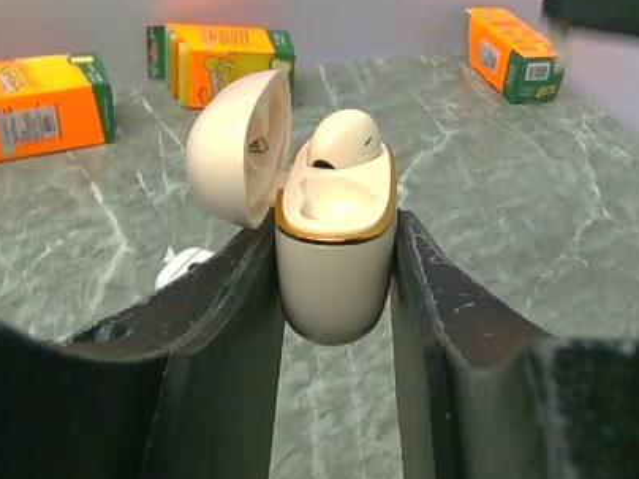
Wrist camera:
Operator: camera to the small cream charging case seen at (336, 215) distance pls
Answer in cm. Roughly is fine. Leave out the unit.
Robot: 12
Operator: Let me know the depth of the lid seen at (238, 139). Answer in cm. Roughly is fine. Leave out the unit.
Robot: 11
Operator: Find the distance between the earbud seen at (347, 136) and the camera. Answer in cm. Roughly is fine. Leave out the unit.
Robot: 13
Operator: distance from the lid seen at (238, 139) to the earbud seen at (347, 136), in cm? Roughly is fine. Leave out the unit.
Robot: 3
